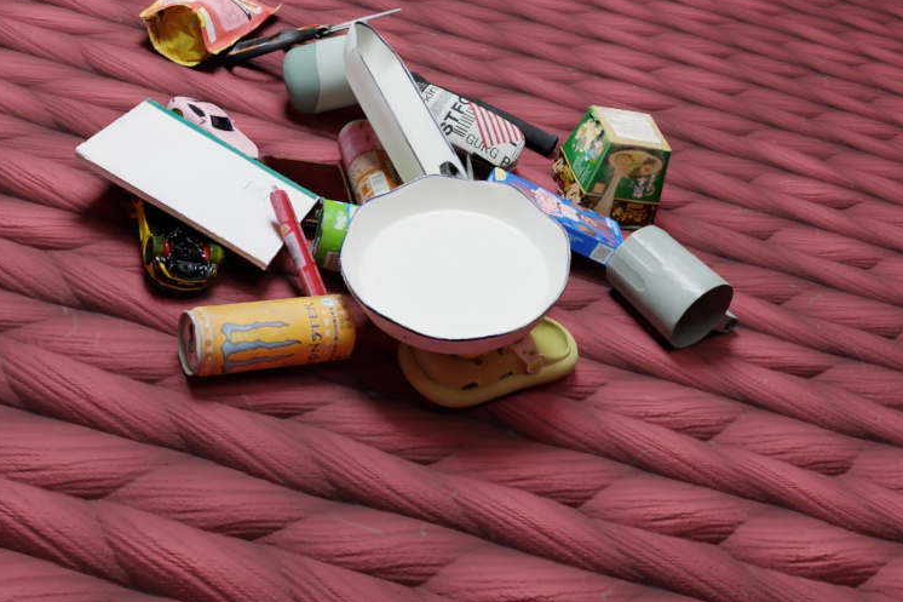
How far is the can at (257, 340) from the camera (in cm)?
95.6
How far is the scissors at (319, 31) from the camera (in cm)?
135.5
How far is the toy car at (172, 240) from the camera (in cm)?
105.2
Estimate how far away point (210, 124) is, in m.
1.181
